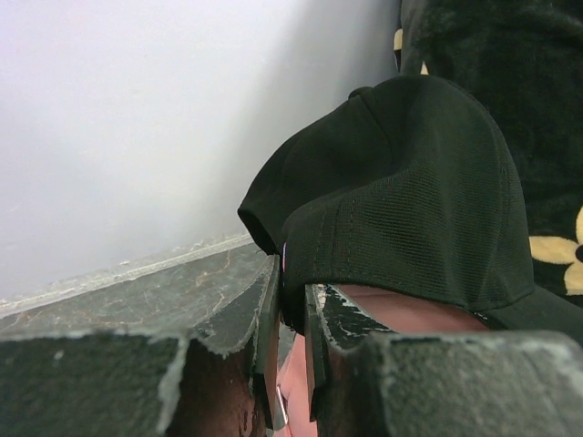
The camera is separated from the surface at (0, 105) by 38.1 centimeters.
From where the picture was taken, the surface at (158, 273) is about 56.4 centimeters away.
Of the surface at (92, 267) and the surface at (120, 94), the one farther from the camera is the surface at (92, 267).
The range from the camera to the surface at (486, 238) is 14.9 centimeters.
Along the camera's viewing axis, the surface at (222, 187) is 58.7 centimeters out.
The distance from the camera to the surface at (297, 424) is 18.4 centimeters.
The actual distance between the surface at (486, 238) and the surface at (0, 105) is close to 48.2 centimeters.
